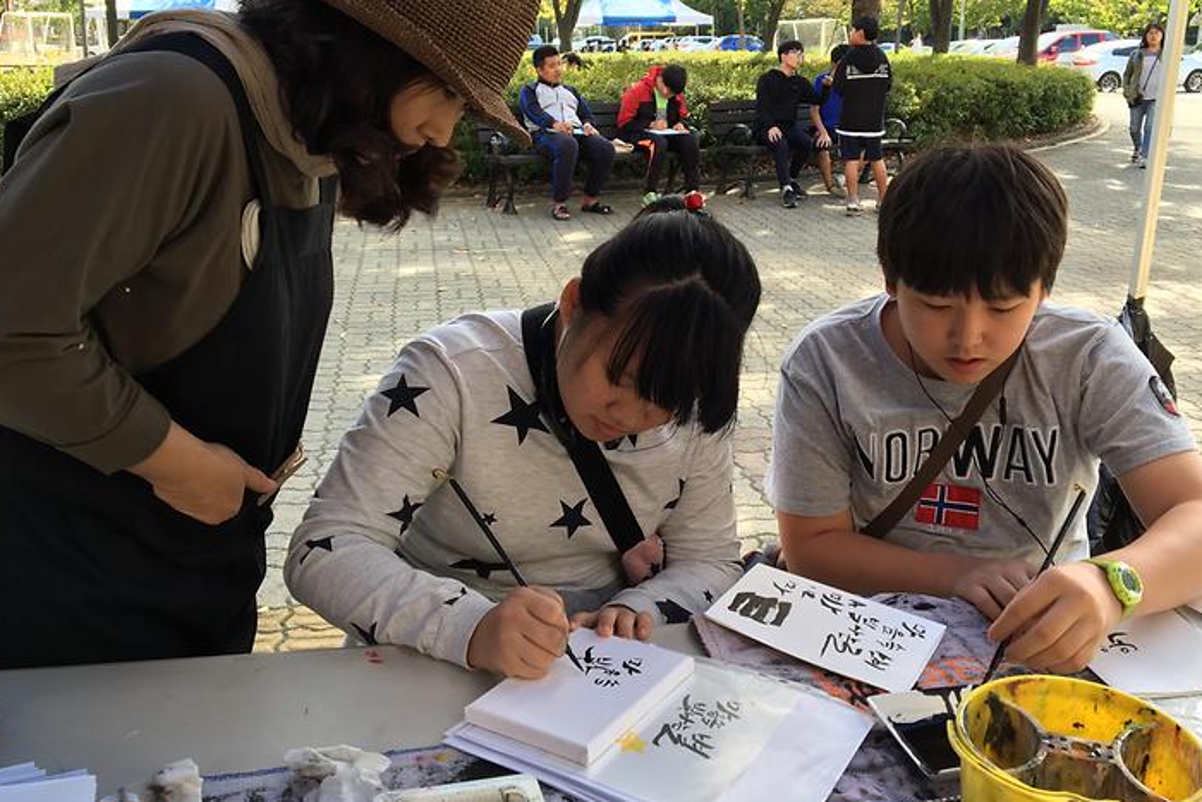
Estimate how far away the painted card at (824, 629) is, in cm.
139.3
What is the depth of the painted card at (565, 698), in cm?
118.1
